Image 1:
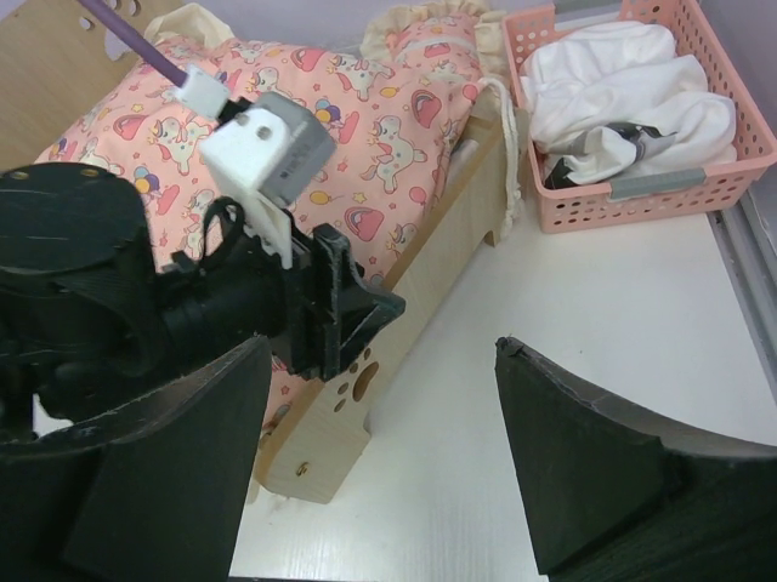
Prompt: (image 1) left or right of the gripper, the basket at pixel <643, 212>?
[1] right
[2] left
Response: 1

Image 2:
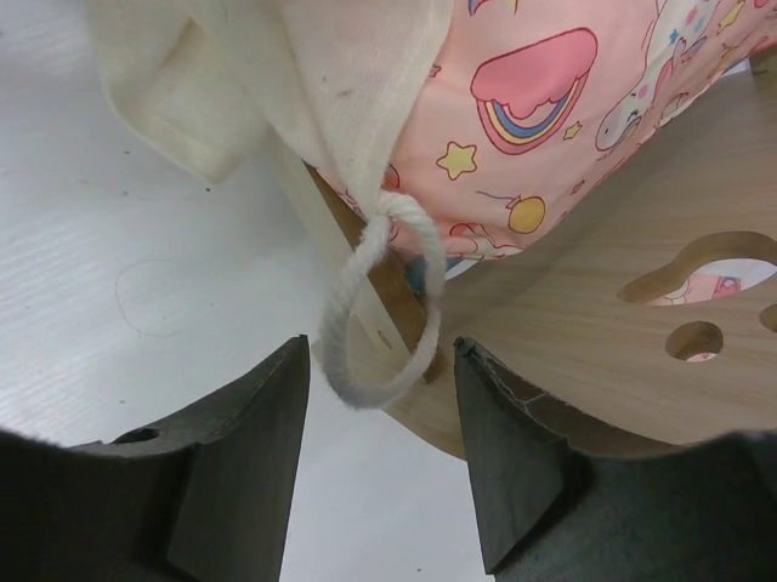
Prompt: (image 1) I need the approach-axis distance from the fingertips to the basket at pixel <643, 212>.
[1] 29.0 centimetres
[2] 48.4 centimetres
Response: 1

